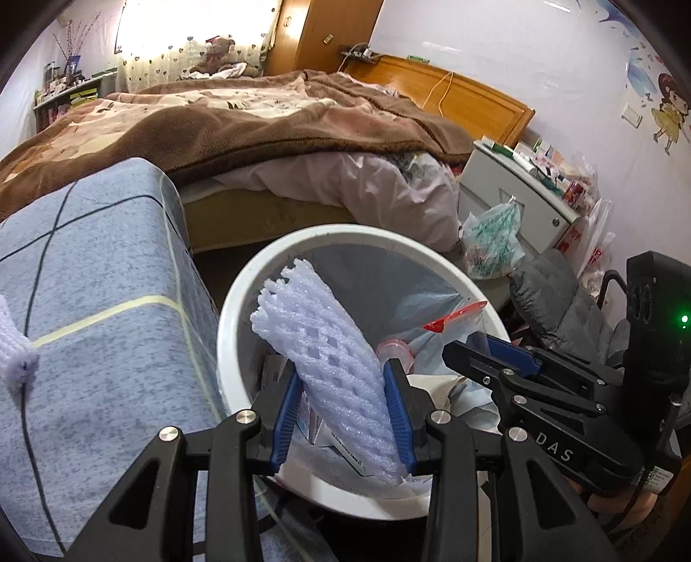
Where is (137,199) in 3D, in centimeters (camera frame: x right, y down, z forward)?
(-22.1, -10.6, 21.0)

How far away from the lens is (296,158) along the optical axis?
49.2 cm

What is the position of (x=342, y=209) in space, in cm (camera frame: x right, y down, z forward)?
(0.2, -22.2, 65.1)

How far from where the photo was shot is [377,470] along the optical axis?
0.094 meters

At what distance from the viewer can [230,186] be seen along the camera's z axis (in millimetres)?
468

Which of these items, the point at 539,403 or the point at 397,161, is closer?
the point at 539,403

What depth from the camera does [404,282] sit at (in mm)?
275

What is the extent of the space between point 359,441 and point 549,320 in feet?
1.497

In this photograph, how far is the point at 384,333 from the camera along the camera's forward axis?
0.300 m

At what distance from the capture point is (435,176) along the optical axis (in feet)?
2.260

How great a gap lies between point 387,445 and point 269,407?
0.049 meters

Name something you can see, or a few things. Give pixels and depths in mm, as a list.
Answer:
- white cabinet (514, 190): 613 mm
- brown blanket (242, 126): 440 mm

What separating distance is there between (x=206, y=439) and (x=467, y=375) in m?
0.138

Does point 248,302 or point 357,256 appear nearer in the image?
point 248,302

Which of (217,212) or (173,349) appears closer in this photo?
(173,349)

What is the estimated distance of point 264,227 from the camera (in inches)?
23.16

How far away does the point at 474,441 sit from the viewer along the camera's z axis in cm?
6.4

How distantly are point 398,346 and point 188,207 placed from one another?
47.6cm
